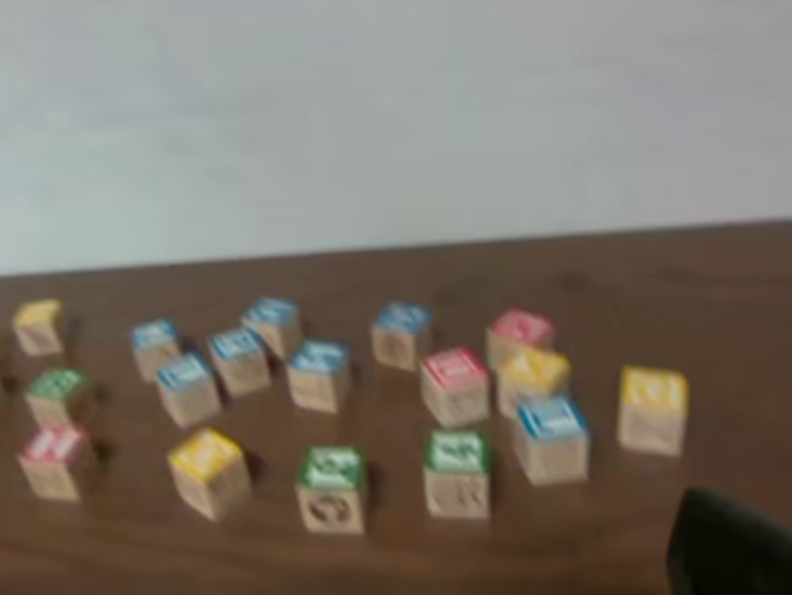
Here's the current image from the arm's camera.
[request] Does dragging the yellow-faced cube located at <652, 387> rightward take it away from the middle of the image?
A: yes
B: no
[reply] A
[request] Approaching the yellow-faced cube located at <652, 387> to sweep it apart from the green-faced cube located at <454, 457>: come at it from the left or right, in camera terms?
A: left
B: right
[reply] A
